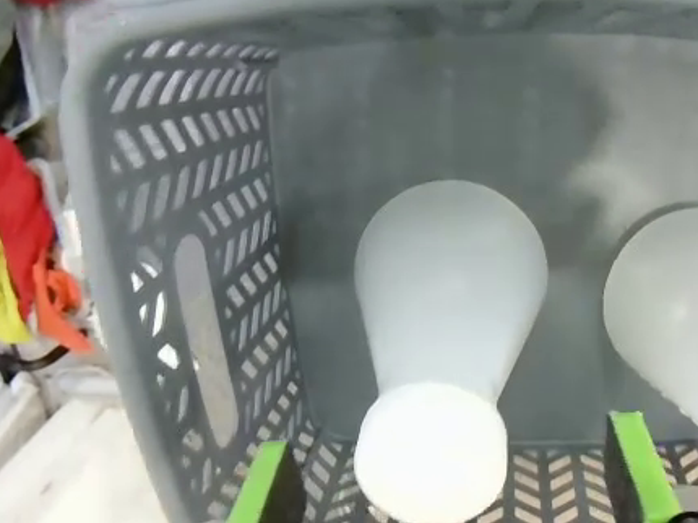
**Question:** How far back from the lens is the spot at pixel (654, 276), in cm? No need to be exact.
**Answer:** 21 centimeters or so.

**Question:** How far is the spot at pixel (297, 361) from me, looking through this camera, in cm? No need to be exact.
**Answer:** It's roughly 30 centimeters from the lens.

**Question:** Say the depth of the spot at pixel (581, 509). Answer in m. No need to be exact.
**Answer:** Close to 0.24 meters.

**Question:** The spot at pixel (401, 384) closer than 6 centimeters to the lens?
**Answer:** No.

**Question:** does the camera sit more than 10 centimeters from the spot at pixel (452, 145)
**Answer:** Yes.

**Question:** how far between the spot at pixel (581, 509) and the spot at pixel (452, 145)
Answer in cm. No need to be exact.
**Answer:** I get 18 centimeters.

